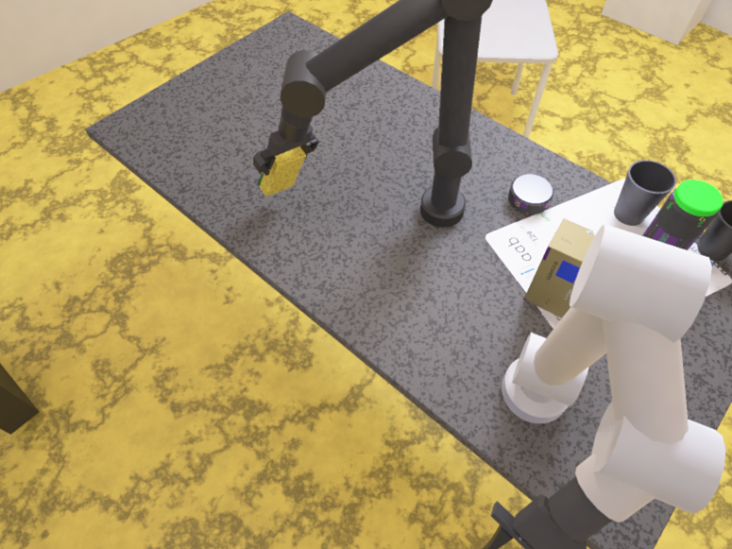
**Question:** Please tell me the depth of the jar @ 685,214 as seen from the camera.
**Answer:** approximately 90.1 cm

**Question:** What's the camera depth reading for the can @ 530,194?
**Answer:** approximately 105.9 cm

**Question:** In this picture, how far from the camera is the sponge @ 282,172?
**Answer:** approximately 98.4 cm

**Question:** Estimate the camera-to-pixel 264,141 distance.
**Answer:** approximately 120.4 cm

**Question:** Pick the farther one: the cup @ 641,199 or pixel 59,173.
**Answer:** pixel 59,173

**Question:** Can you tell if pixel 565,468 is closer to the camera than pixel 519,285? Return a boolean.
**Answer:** true

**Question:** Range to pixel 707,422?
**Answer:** approximately 83.9 cm

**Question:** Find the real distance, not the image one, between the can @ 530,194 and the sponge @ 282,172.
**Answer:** approximately 48.6 cm

